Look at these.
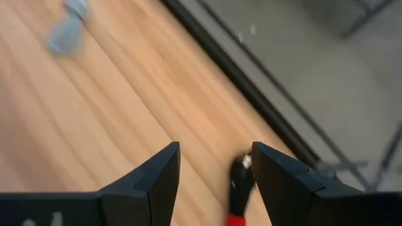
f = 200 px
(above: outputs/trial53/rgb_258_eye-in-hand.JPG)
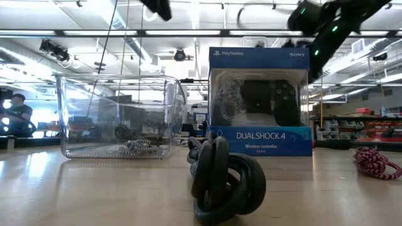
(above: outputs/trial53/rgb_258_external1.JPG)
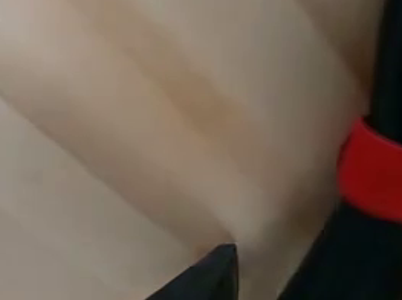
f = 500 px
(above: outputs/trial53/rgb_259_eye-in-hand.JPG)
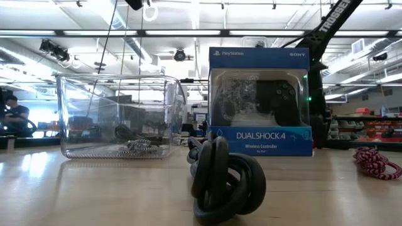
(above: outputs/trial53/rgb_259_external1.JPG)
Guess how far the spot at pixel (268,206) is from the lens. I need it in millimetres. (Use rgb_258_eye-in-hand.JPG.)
88

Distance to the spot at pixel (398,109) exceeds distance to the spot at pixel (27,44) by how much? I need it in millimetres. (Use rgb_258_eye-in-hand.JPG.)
1503

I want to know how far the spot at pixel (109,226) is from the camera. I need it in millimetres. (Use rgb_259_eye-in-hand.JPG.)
102

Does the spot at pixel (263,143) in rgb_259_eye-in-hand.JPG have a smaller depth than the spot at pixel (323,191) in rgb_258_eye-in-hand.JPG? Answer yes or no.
no

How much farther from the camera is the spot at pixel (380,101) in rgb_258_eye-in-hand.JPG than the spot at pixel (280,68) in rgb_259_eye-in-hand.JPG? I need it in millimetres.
1620

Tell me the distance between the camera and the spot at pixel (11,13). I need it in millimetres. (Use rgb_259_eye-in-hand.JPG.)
89

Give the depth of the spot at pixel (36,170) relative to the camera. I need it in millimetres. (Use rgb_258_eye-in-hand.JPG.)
198

